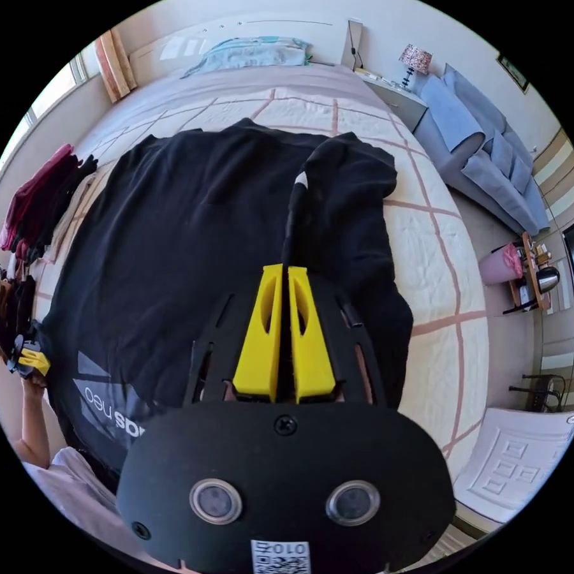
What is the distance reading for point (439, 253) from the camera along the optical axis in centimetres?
21.4

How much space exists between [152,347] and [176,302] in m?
0.062

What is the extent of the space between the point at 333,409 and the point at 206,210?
238 millimetres

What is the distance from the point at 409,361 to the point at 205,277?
256 millimetres

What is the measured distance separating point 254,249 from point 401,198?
254 mm

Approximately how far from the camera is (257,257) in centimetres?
19.1

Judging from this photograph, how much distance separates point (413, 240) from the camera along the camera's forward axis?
0.713ft

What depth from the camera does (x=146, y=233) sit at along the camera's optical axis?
0.658ft

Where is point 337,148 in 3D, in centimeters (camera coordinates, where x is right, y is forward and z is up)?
(8.0, 23.2, 22.3)

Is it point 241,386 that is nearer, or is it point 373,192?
point 241,386

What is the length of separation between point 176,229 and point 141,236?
64 millimetres

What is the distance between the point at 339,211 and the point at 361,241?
48mm

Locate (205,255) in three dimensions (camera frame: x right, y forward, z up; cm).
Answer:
(-9.3, 19.1, 3.7)

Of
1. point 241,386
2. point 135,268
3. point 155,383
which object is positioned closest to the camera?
point 241,386

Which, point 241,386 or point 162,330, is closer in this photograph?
point 241,386

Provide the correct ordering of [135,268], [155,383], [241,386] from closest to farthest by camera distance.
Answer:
[241,386] < [155,383] < [135,268]

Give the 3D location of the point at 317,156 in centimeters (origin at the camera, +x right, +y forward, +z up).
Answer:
(4.5, 22.4, 19.5)

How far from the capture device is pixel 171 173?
8.60 inches

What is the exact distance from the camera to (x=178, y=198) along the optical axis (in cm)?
21.4

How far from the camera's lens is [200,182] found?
0.716 ft

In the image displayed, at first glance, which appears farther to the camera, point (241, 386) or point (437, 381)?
point (437, 381)

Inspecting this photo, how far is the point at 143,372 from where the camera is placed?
0.508 ft

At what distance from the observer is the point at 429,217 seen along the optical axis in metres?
0.233
